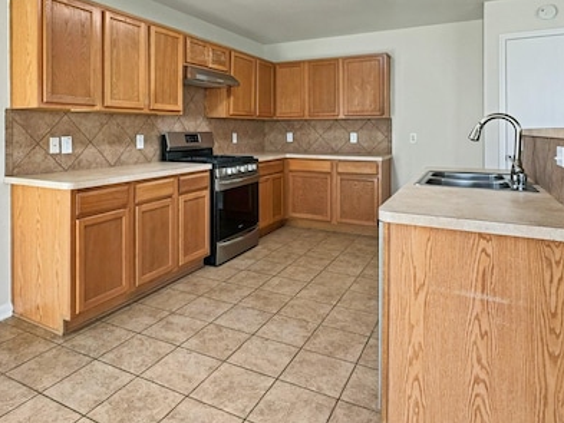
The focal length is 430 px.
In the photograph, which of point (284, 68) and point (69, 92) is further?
point (284, 68)

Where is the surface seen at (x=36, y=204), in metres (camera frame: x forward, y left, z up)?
(2.53, 1.51, 0.05)

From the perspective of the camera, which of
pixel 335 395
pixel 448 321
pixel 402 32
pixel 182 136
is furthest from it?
pixel 402 32

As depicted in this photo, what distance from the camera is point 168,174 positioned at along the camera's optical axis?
3.12 metres

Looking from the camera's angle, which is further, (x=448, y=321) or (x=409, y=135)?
(x=409, y=135)

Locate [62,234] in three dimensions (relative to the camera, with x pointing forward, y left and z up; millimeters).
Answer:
(2402, 1275, -131)

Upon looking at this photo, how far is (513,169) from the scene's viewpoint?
7.50ft

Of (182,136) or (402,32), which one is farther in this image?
(402,32)

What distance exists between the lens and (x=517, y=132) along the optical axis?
2.59m

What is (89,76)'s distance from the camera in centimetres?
273

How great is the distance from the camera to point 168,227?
10.5 feet

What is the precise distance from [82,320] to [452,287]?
6.99ft

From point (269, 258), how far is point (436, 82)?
279 cm

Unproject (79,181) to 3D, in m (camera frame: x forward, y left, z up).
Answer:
(2.41, 1.18, 0.18)

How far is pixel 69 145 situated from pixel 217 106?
1885mm

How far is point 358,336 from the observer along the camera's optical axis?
253 cm

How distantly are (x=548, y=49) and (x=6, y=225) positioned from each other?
453 centimetres

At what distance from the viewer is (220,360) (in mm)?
2230

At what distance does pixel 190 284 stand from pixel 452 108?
11.4 feet

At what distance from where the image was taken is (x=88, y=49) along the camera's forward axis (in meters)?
2.70

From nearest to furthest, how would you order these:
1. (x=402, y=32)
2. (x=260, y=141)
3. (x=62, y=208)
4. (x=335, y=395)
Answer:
(x=335, y=395), (x=62, y=208), (x=402, y=32), (x=260, y=141)

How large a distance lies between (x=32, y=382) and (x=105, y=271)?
30.8 inches

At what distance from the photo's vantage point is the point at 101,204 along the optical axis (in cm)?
256
